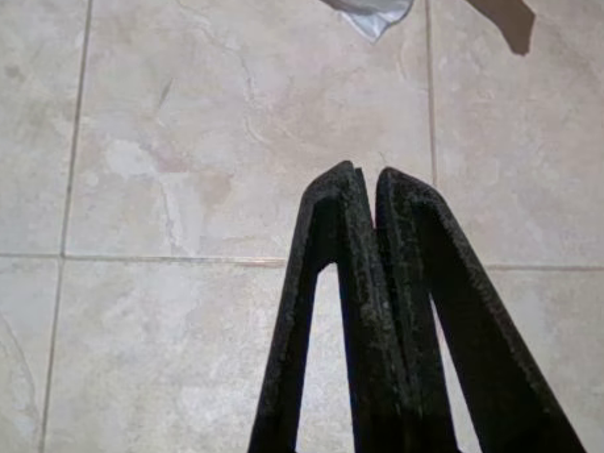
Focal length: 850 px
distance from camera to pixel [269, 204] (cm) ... 69.7
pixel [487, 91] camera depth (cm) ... 73.1
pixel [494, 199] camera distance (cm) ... 70.0
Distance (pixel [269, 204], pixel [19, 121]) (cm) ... 22.5
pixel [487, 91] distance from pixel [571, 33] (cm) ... 9.8
